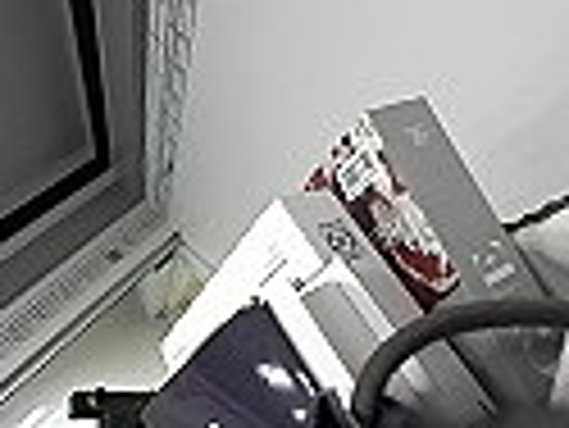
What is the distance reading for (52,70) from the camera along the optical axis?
1226mm

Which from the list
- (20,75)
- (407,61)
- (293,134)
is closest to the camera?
(407,61)

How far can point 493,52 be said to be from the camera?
0.48 metres

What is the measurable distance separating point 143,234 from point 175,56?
82.7cm

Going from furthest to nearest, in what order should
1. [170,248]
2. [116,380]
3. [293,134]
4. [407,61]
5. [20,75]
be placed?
[116,380] > [170,248] > [20,75] > [293,134] > [407,61]

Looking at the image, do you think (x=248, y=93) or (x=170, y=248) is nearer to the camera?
(x=248, y=93)

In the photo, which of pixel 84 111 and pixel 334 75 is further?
pixel 84 111

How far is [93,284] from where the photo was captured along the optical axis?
1416mm

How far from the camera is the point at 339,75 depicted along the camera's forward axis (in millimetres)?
645

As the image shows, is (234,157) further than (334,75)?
Yes

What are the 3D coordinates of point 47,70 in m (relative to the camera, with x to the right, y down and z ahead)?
(-0.720, -0.437, 1.210)

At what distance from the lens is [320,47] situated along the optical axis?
25.01 inches

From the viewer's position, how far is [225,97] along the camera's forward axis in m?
0.88

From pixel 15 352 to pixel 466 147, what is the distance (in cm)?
143.0

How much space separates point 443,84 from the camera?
0.55 meters

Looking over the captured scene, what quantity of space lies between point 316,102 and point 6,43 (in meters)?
0.89

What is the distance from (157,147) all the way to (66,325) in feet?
2.29

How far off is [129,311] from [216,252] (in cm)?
150.6

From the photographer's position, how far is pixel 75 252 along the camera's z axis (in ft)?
4.72

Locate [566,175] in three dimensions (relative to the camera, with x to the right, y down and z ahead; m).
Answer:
(0.368, -0.051, 0.516)

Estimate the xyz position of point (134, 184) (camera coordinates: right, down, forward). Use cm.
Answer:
(-54.9, -10.8, 145.6)

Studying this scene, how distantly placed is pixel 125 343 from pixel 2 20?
210.7 cm

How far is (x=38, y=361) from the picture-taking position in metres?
1.31
